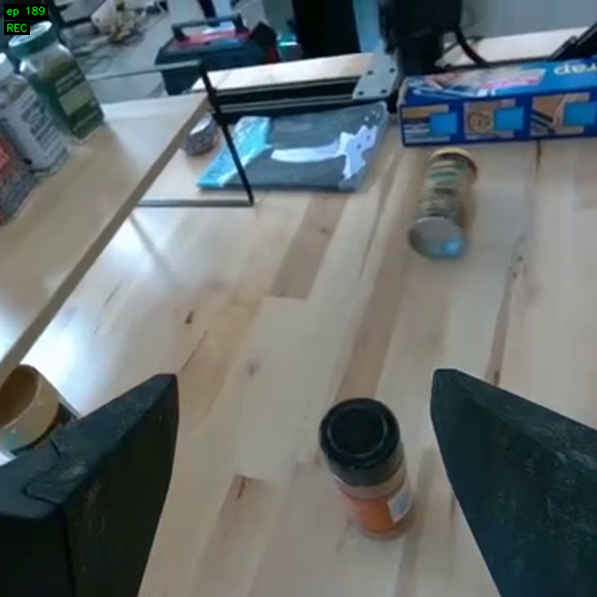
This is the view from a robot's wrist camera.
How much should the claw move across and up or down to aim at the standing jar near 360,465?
4.8 cm right, 12.3 cm down
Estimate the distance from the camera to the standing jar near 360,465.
28.5 cm
